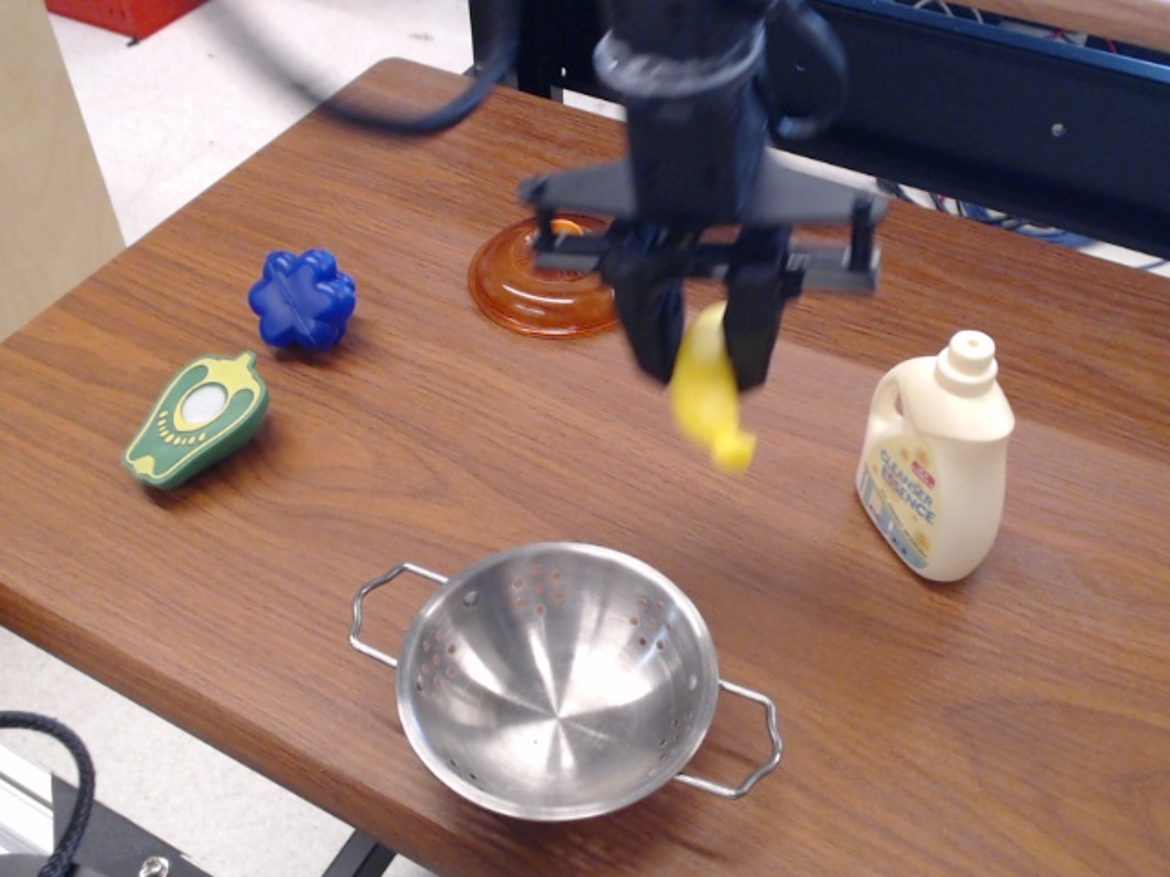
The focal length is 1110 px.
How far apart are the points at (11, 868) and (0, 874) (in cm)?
0.2
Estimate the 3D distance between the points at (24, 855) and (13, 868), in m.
0.003
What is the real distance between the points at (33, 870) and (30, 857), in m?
0.004
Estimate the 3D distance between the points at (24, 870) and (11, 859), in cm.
0.5
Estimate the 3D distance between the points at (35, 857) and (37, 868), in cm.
0.3
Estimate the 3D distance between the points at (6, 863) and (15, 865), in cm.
0.2
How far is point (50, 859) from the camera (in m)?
0.258
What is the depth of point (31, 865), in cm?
25.7
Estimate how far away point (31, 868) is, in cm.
25.6
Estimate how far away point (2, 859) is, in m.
0.258
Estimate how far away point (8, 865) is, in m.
0.257
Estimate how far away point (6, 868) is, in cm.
25.6
